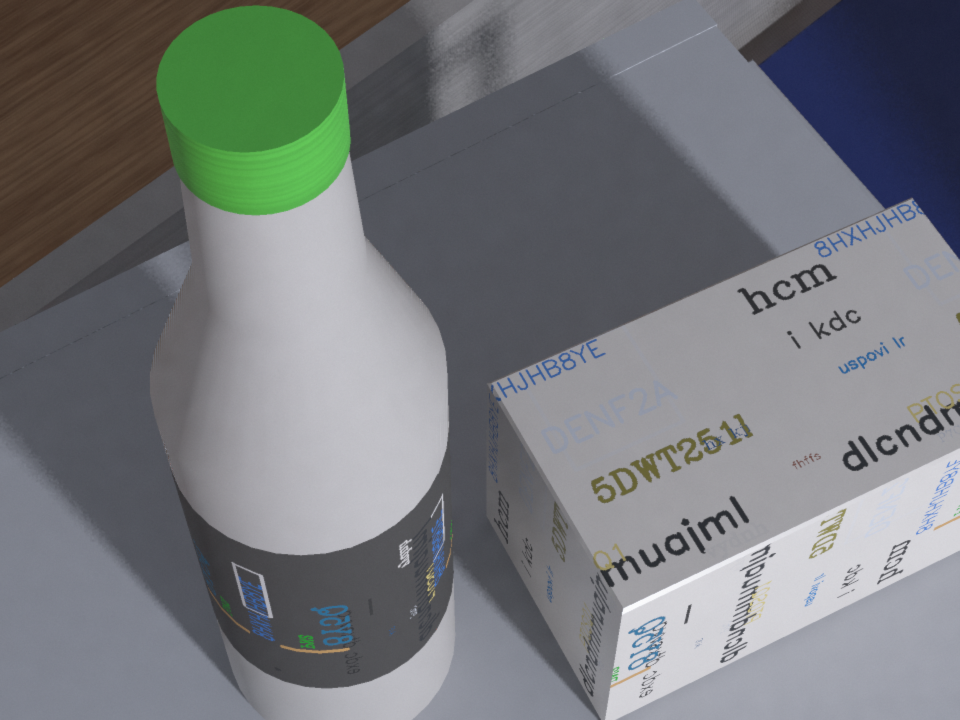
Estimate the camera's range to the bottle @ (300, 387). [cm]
about 34.9 cm
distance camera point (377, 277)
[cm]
about 35.3 cm
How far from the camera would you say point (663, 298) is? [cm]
about 55.5 cm
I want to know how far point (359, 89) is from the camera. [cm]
about 85.7 cm
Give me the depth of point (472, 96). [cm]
about 93.6 cm
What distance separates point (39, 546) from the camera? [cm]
about 51.5 cm
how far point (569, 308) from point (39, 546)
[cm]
about 16.5 cm
